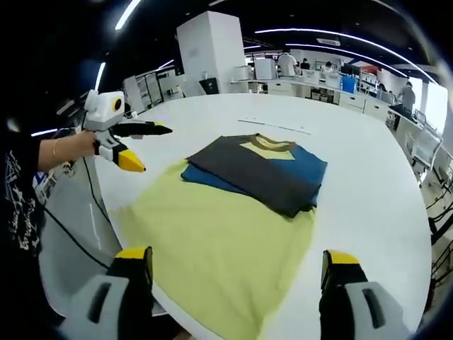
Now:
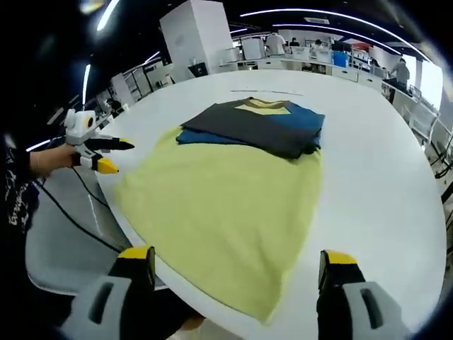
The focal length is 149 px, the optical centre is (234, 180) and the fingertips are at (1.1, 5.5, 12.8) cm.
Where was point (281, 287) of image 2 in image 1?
[262, 327]
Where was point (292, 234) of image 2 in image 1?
[276, 288]
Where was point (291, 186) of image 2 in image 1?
[283, 246]
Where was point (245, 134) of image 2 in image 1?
[247, 182]
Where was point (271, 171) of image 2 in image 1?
[267, 228]
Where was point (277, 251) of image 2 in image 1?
[261, 300]
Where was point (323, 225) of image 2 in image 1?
[305, 283]
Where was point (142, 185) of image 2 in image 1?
[145, 219]
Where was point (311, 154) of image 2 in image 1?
[307, 211]
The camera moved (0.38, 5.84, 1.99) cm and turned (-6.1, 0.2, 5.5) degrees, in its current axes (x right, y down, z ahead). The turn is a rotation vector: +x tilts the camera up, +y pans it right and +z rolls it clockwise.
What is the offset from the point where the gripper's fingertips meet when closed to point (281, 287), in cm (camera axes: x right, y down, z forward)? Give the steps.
Match in image 1: (262, 327)
Lens distortion: too large to triangulate
Depth by eye ≈ 10.7 cm
Right of the camera ≈ 4.3 cm
Down from the camera ≈ 9.7 cm
Offset = (right, down, depth) - fingertips = (4.3, 9.7, 10.7) - (1.1, 5.5, 12.8) = (3.2, 4.2, -2.1) cm
Is that point where the fingertips would close? no
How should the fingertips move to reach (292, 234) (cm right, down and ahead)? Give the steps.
Match in image 1: (276, 288)
Lens distortion: too large to triangulate
Depth by eye ≈ 14.2 cm
Right of the camera ≈ 6.1 cm
Down from the camera ≈ 5.6 cm
Offset = (right, down, depth) - fingertips = (6.1, 5.6, 14.2) - (1.1, 5.5, 12.8) = (5.0, 0.1, 1.4) cm
Is that point where the fingertips would close? maybe
